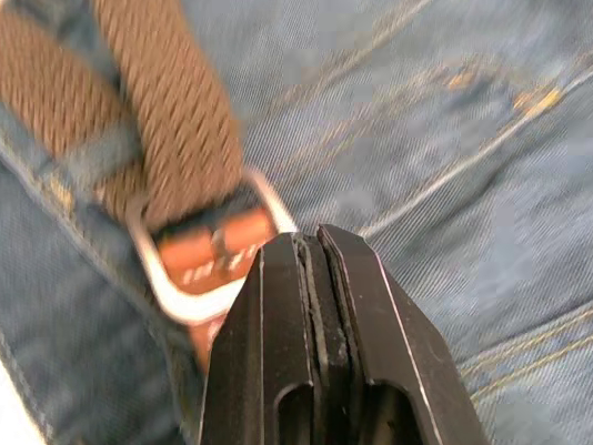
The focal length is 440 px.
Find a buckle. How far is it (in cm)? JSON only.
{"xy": [198, 270], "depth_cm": 11.0}
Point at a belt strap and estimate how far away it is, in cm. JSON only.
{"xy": [190, 167], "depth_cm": 11.4}
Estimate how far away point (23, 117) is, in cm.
12.8
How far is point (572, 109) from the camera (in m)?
0.164
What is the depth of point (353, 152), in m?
0.154
